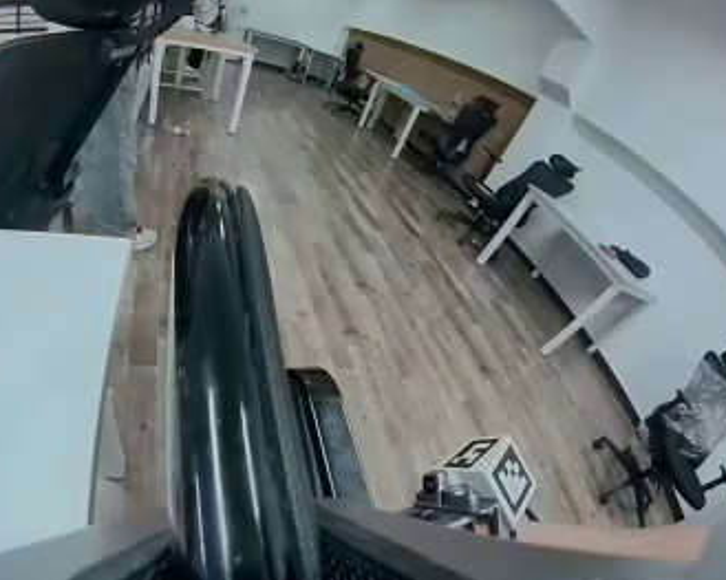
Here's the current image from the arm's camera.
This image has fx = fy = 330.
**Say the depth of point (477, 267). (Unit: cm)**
I'd estimate 280.5 cm.

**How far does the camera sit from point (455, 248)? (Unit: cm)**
Approximately 288.8 cm.

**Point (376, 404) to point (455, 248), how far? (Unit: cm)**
Roughly 191.6 cm in a straight line.

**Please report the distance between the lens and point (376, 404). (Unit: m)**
I'd say 1.303 m.

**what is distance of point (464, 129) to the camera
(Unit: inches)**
About 144.9 in.

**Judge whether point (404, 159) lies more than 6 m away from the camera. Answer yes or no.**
no

